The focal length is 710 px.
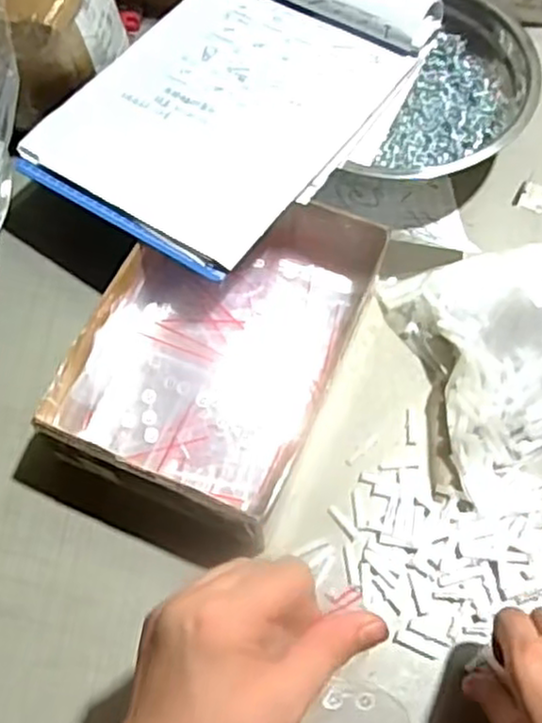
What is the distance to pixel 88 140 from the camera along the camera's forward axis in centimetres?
57.8

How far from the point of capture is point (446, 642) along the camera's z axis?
483 millimetres

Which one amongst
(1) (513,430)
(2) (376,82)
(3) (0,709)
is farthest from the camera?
(2) (376,82)

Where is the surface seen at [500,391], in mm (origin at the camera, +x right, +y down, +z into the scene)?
(172, 22, 540)

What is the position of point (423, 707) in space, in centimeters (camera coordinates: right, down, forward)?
(9.8, 22.1, 46.5)

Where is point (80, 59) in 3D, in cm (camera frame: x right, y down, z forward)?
(-16.4, -26.0, 60.6)

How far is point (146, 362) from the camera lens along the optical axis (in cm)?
55.0

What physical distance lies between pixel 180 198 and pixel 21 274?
0.167 m

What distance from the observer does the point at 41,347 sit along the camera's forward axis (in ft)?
1.917

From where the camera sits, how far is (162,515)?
18.71 inches

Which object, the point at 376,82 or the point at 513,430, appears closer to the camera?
the point at 513,430

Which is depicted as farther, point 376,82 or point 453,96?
point 453,96

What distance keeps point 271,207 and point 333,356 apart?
0.409 feet

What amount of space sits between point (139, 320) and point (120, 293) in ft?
0.111

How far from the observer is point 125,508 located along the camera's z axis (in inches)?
19.74

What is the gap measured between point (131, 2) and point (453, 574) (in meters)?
0.648

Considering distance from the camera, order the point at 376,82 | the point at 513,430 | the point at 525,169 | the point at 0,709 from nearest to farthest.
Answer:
the point at 0,709 < the point at 513,430 < the point at 376,82 < the point at 525,169

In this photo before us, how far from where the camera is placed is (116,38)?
65.0 centimetres

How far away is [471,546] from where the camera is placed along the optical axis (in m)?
0.506

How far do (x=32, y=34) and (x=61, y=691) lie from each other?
19.06 inches

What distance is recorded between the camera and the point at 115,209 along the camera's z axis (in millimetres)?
548

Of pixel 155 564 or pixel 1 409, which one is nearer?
pixel 155 564

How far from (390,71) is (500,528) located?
0.377m
